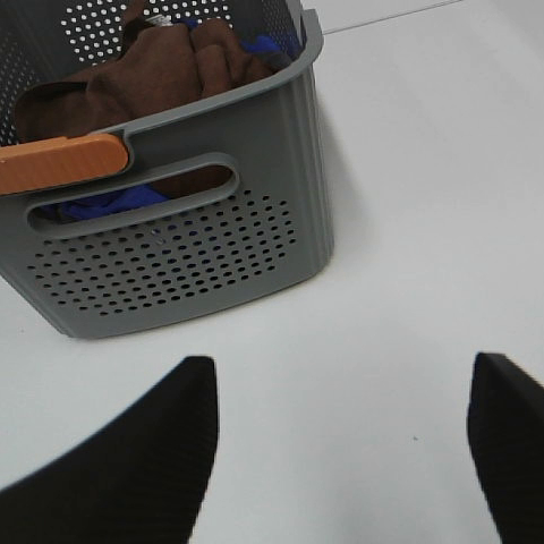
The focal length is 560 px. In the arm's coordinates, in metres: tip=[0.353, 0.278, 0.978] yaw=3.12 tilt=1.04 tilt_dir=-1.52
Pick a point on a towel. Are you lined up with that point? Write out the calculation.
Towel: pixel (151, 67)
Spot straight below the gripper: below the picture
Gap right in the picture ≈ -0.155 m
Gap up in the picture ≈ 0.317 m
Picture right, in the arm's axes = (cos(yaw), sin(yaw)) = (cos(3.12), sin(3.12)) = (-1.000, 0.022)
Picture up, in the arm's axes = (-sin(yaw), cos(yaw)) = (-0.022, -1.000)
Move = gap right × picture right + gap up × picture up = -0.155 × (-1.000, 0.022) + 0.317 × (-0.022, -1.000) = (0.148, -0.320) m
New position = tip + move = (0.353, 0.278) + (0.148, -0.320) = (0.501, -0.042) m
Length of the move = √(0.148² + (-0.320)²) = 0.353 m
Lined up (within 0.02 m)? 0.353 ≥ 0.02, so no
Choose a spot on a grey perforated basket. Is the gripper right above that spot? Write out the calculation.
Grey perforated basket: pixel (207, 243)
Spot straight below the gripper: below the picture
Gap right in the picture ≈ -0.106 m
Gap up in the picture ≈ 0.185 m
Picture right, in the arm's axes = (cos(yaw), sin(yaw)) = (cos(3.12), sin(3.12)) = (-1.000, 0.022)
Picture up, in the arm's axes = (-sin(yaw), cos(yaw)) = (-0.022, -1.000)
Move = gap right × picture right + gap up × picture up = -0.106 × (-1.000, 0.022) + 0.185 × (-0.022, -1.000) = (0.102, -0.187) m
New position = tip + move = (0.353, 0.278) + (0.102, -0.187) = (0.455, 0.091) m
Length of the move = √(0.102² + (-0.187)²) = 0.213 m
Lined up (within 0.02 m)? 0.213 ≥ 0.02, so no
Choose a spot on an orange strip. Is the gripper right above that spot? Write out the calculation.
Orange strip: pixel (48, 166)
Spot straight below the gripper: below the picture
Gap right in the picture ≈ -0.157 m
Gap up in the picture ≈ 0.160 m
Picture right, in the arm's axes = (cos(yaw), sin(yaw)) = (cos(3.12), sin(3.12)) = (-1.000, 0.022)
Picture up, in the arm's axes = (-sin(yaw), cos(yaw)) = (-0.022, -1.000)
Move = gap right × picture right + gap up × picture up = -0.157 × (-1.000, 0.022) + 0.160 × (-0.022, -1.000) = (0.153, -0.163) m
New position = tip + move = (0.353, 0.278) + (0.153, -0.163) = (0.506, 0.115) m
Length of the move = √(0.153² + (-0.163)²) = 0.224 m
Lined up (within 0.02 m)? 0.224 ≥ 0.02, so no
